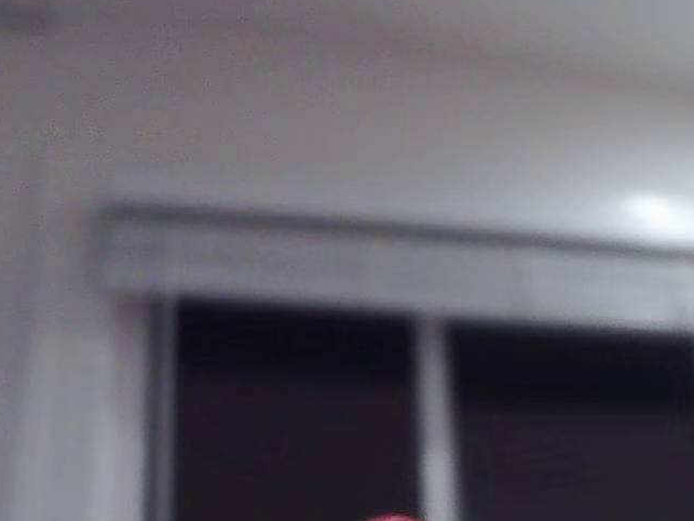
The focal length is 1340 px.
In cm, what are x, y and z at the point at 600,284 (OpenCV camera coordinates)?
(33.9, 3.1, 175.4)

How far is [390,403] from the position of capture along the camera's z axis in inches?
66.54

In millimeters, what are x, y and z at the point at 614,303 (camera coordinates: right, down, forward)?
(358, 56, 1747)

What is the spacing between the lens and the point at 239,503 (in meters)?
1.590

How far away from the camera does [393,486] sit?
163.9cm

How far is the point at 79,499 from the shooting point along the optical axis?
1.503 metres

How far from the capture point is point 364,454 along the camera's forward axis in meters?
1.651

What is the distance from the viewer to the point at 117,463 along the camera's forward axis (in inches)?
60.39

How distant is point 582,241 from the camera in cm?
174.5

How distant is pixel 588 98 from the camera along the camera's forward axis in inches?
75.60

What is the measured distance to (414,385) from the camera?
1.707 meters
